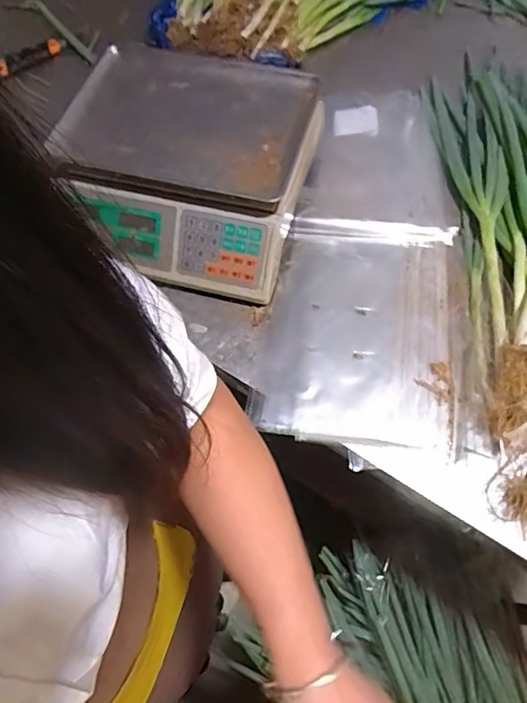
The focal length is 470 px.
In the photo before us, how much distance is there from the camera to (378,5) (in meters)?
0.959

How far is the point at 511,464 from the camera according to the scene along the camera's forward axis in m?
0.562

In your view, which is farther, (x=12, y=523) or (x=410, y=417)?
(x=410, y=417)

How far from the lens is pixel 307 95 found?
26.76 inches

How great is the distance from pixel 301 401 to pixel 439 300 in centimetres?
23.9

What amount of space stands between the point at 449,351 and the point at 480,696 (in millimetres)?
676

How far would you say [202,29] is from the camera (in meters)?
0.915

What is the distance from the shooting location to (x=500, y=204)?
27.44 inches

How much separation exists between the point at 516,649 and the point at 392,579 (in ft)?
0.844

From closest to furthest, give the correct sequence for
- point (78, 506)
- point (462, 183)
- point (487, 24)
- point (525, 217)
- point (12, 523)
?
point (12, 523) → point (78, 506) → point (525, 217) → point (462, 183) → point (487, 24)

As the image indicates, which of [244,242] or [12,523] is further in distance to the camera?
[244,242]

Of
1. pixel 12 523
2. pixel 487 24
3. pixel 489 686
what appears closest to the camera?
pixel 12 523

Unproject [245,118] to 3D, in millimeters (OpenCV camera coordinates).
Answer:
(-26, -327, 665)

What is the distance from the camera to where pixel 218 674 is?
4.129ft

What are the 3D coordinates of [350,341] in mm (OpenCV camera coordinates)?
(116, -13, 633)

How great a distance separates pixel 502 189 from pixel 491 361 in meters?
0.283

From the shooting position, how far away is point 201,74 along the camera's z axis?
71.8cm

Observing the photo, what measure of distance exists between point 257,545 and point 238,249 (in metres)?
0.400

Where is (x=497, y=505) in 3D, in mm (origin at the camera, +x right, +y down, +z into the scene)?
(270, 178, 546)

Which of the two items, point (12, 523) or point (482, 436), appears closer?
point (12, 523)

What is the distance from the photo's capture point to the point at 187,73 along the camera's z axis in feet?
2.357

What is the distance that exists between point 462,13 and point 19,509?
3.871 feet

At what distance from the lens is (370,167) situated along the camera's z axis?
0.772 metres
